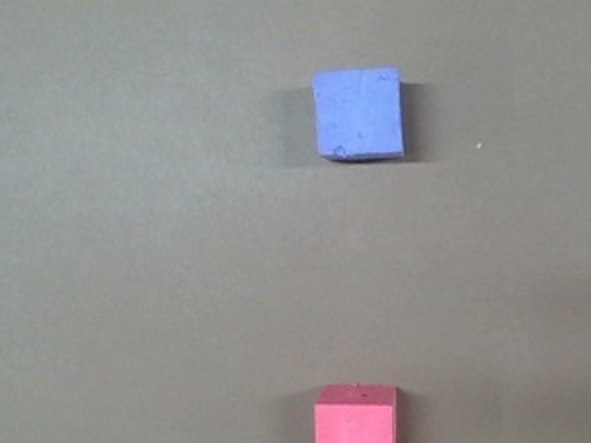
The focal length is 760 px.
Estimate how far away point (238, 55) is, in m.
0.591
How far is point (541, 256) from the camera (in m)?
0.614
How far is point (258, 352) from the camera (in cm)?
63.0
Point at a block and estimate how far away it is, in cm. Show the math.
Position in the image: (355, 100)
Edges: (356, 71), (361, 161)
Size in the image = sqrt((361 - 356)^2 + (161 - 71)^2) = 90 px
Actual size ≈ 6.3 cm
Distance = focal length * actual size / size in the image = 760 * 6.3 / 90 = 53.2 cm
